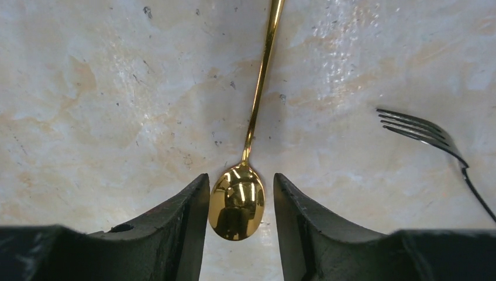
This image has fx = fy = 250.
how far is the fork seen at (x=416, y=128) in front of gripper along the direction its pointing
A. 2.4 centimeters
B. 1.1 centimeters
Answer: A
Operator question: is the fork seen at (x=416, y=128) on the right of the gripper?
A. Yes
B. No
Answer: A
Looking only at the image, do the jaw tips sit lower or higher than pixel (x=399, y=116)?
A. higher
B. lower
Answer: B
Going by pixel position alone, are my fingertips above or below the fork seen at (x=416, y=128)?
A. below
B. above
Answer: A
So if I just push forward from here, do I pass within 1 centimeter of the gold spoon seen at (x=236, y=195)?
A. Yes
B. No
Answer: B
